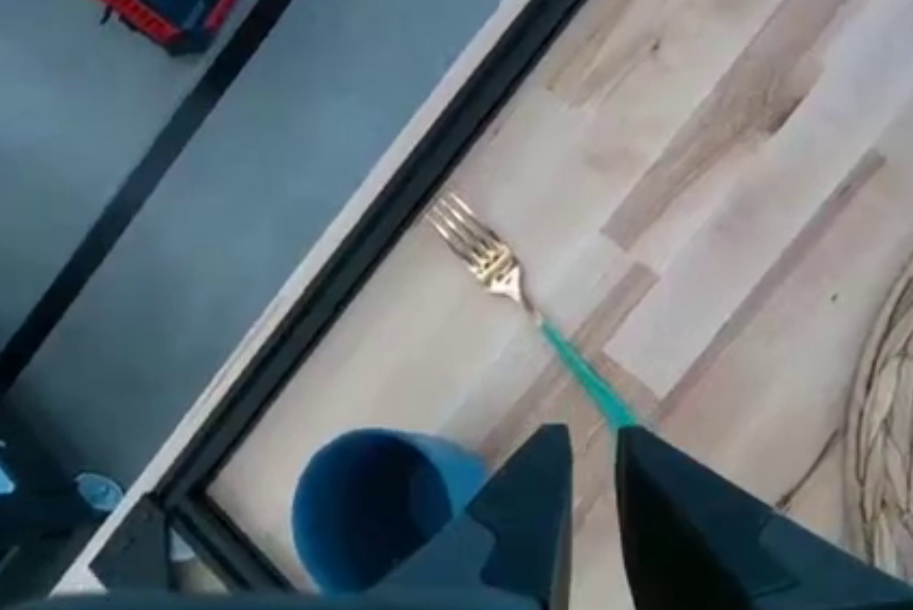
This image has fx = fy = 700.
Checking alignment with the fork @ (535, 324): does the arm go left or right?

Left

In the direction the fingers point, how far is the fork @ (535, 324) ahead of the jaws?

Approx. 0.286 meters

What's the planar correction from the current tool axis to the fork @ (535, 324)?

0.014 meters left and 0.074 meters down

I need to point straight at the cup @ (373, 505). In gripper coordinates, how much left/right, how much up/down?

0.096 meters left and 0.147 meters down

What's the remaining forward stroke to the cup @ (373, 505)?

Approx. 0.211 meters

